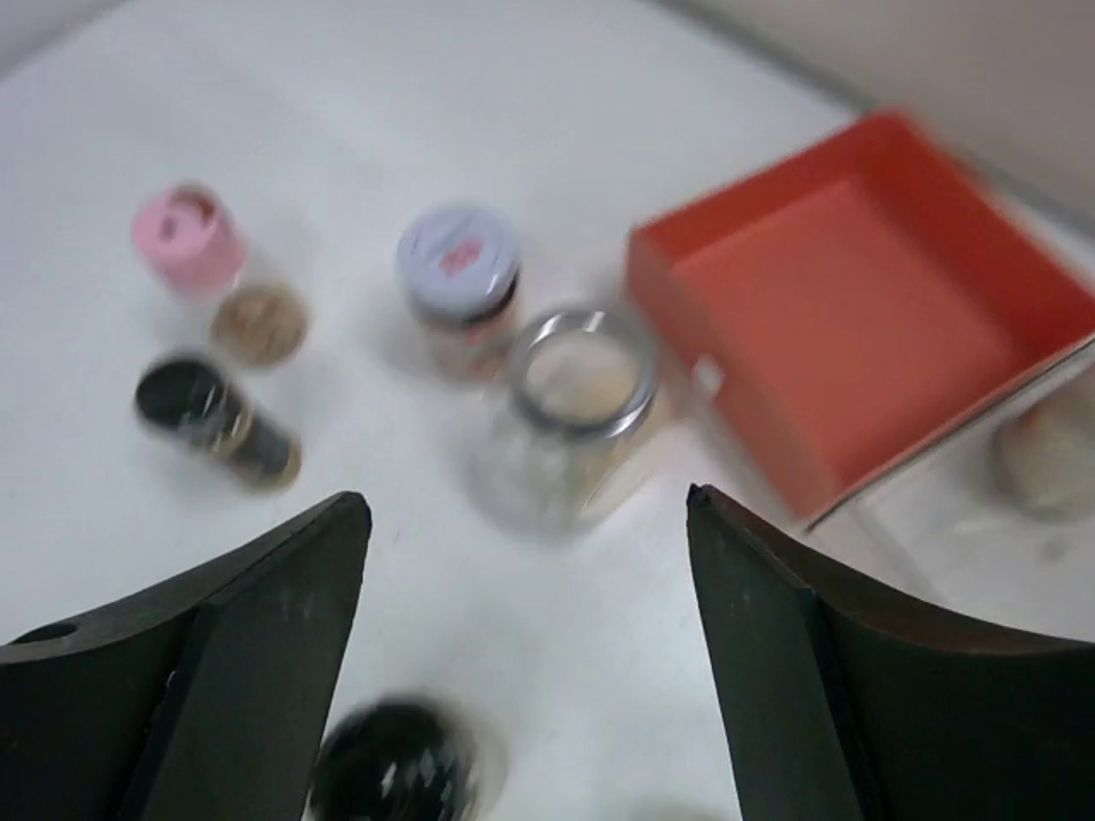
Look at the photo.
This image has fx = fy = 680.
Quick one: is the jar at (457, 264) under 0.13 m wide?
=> Yes.
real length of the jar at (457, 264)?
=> In real life, the jar at (457, 264) is about 0.096 m long.
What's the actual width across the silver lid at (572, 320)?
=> Width-wise, the silver lid at (572, 320) comes in at 0.069 m.
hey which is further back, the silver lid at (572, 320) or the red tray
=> Comparing the red tray and the silver lid at (572, 320), the more distant object is the red tray.
